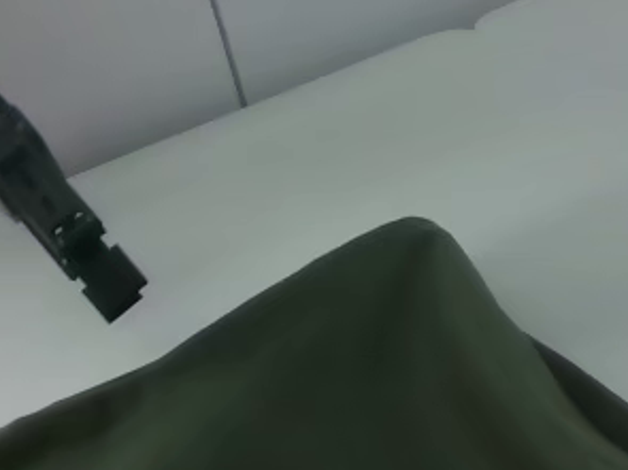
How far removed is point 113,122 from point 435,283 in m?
0.381

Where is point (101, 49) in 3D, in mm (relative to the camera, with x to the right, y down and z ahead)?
(-138, -120, 848)

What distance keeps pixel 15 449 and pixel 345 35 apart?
46.4cm

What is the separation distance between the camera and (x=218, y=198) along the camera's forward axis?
742mm

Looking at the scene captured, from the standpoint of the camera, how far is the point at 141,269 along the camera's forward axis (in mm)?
683

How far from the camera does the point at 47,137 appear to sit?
85.4 cm

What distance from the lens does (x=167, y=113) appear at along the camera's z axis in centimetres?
87.7

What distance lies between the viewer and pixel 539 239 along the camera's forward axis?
591mm

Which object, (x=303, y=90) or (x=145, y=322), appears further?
(x=303, y=90)

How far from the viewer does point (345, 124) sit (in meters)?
0.796

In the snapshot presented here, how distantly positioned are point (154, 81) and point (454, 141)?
239mm

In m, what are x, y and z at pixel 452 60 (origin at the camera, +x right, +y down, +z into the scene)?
(0.091, -0.114, 0.849)

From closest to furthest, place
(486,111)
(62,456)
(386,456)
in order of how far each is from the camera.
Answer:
1. (386,456)
2. (62,456)
3. (486,111)

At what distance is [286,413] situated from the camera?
492 millimetres

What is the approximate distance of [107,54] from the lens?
2.792ft

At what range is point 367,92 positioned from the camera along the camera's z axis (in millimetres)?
837

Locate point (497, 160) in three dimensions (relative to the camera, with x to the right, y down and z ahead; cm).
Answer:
(9.7, -4.0, 68.5)

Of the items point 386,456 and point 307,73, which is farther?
point 307,73

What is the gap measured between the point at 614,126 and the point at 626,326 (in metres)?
0.206

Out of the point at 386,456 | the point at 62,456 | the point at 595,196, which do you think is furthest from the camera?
the point at 595,196

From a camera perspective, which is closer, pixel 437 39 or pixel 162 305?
pixel 162 305

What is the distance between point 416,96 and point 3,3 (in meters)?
0.265

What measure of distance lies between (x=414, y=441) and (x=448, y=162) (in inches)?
10.63
